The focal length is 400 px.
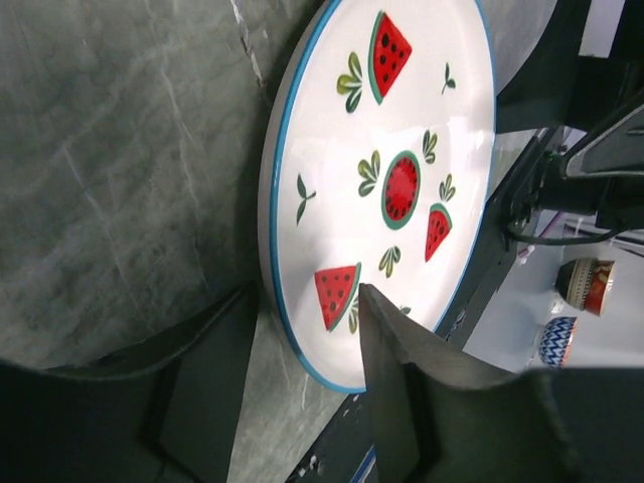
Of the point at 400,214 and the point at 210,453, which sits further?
the point at 400,214

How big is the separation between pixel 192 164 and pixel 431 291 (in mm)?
188

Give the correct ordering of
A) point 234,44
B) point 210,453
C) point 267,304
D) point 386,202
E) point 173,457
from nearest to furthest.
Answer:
point 173,457, point 210,453, point 234,44, point 267,304, point 386,202

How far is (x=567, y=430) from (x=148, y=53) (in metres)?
0.12

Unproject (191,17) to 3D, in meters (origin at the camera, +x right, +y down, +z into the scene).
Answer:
(-0.037, -0.065, 0.111)

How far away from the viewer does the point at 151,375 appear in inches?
2.47

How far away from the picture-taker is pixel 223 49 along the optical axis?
0.12 metres

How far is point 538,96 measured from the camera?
0.939 ft

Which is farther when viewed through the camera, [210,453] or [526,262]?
[526,262]

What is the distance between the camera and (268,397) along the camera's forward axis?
17.7 cm

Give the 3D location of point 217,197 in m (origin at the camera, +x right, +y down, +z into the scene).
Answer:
(-0.034, -0.016, 0.132)

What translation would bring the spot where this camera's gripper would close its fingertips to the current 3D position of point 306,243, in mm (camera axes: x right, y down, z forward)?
(0, -18, 9)

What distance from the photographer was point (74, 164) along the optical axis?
0.10 meters

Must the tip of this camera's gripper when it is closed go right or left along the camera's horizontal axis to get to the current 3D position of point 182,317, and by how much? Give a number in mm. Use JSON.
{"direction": "left", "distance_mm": 41}

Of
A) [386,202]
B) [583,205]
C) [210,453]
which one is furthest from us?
[583,205]

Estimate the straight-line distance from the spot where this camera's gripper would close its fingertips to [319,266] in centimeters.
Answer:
2.2

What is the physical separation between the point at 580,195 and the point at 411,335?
1.317 feet

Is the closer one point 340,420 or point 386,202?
point 386,202

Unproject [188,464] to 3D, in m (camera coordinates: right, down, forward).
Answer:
(-0.027, 0.044, 0.078)

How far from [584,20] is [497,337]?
0.36 meters

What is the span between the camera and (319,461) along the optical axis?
224 mm

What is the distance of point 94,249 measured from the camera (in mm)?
105

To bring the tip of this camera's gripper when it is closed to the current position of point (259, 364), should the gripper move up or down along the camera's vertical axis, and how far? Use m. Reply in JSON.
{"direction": "down", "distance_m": 0.034}

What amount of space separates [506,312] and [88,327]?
507 millimetres

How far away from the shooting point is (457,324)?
348 mm

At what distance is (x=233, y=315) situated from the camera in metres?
0.11

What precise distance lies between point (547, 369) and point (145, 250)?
11.0 cm
